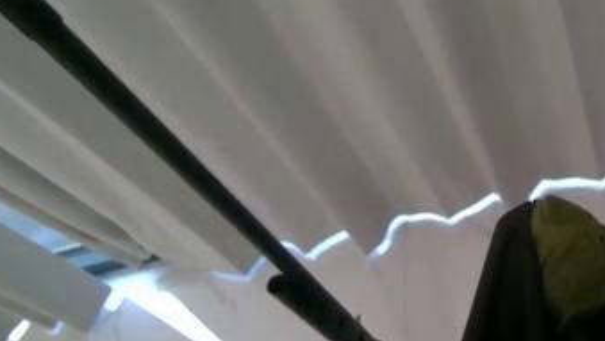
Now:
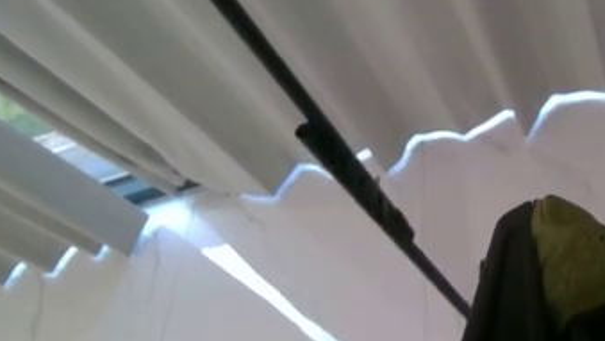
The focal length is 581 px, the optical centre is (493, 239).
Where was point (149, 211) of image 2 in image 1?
[111, 283]
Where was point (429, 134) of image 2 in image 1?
[412, 215]
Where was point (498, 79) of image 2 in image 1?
[485, 163]
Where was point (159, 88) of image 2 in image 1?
[126, 169]
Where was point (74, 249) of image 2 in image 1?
[26, 323]
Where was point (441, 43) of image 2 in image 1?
[428, 130]
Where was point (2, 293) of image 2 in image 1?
out of view
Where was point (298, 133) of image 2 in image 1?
[268, 285]
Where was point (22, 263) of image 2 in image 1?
out of view
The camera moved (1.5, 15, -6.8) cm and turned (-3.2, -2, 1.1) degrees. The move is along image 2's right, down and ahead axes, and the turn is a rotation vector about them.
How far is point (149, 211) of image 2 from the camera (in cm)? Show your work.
Match in image 1: (111, 283)
Lens distortion: too large to triangulate
Depth by eye: about 189.3 cm
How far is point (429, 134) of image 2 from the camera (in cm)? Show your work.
Match in image 1: (412, 215)
Lens distortion: small
Corrected for the turn = (412, 215) rotated by (3.2, 2, -1.1) degrees = (432, 184)
Shift in y = 184 - 134 = 50 px
Pixels from centre = 184 - 239 = -55 px
Depth = (focal length * move down - pixels from centre * move ahead) / shift = (581 * 15 - (-55) * (-6.8)) / 50 = (8715 - 374) / 50 = 8341 / 50 = 166.8 cm
